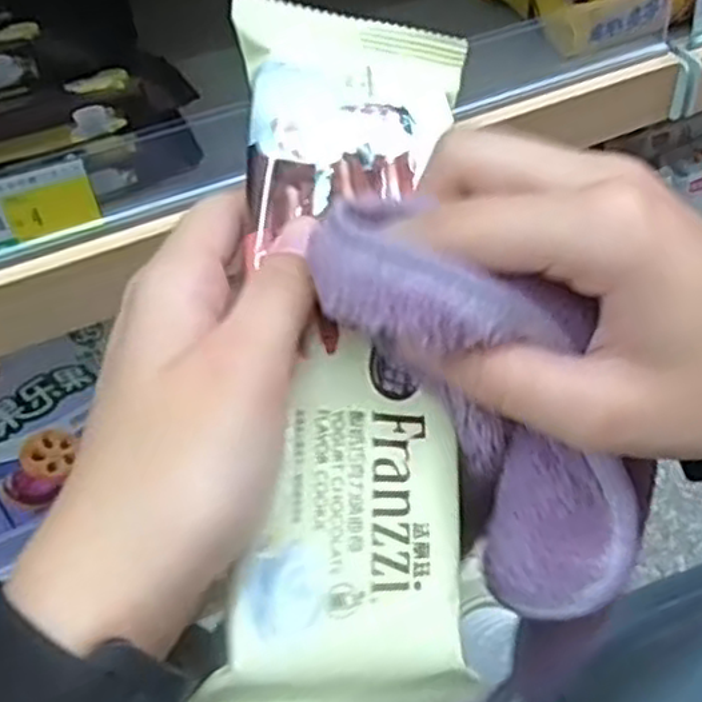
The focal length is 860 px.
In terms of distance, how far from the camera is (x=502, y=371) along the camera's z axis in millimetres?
220

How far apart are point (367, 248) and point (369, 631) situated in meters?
0.10

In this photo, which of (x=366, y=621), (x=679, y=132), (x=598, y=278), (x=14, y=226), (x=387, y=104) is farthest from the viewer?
(x=679, y=132)

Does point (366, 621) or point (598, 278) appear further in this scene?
point (366, 621)

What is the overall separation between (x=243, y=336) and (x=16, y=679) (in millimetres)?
87

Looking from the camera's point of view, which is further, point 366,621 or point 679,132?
point 679,132

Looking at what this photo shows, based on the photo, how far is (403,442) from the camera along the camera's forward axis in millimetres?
243

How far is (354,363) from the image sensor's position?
24.5 centimetres

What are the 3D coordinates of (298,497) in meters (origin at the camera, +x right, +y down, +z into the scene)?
(-0.013, 0.038, 0.231)

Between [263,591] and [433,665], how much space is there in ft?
0.16

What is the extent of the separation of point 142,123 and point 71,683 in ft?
0.89

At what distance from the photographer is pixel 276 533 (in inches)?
8.97

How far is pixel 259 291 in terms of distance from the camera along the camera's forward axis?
0.23 m

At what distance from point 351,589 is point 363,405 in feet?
0.16

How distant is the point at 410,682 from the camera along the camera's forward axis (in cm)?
23.3

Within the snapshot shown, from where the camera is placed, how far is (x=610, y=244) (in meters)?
0.20

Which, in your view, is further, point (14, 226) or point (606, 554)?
point (14, 226)

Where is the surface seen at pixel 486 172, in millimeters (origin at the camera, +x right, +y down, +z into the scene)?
(36, -47, 223)

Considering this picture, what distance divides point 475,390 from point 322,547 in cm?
5.7

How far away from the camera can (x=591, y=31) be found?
1.553 ft

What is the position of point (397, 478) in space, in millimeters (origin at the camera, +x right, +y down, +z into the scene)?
(13, 35, 240)

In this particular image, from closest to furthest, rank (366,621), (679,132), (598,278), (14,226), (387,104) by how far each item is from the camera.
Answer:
1. (598,278)
2. (366,621)
3. (387,104)
4. (14,226)
5. (679,132)

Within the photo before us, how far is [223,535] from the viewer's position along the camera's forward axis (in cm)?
21.1
